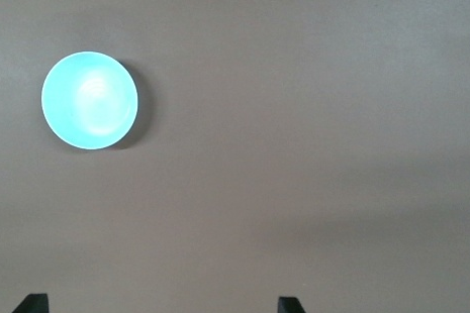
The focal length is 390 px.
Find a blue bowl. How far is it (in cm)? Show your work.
Pixel: (88, 100)
Edges: (89, 51), (89, 148)
Span in the image = 148 - 51 = 97 px
True span ~ 12.2 cm
Depth = focal length * true span / span in the image = 390 * 12.2 / 97 = 49.1 cm
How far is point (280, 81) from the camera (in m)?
0.51
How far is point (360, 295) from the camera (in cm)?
55.3
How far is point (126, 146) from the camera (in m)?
0.53
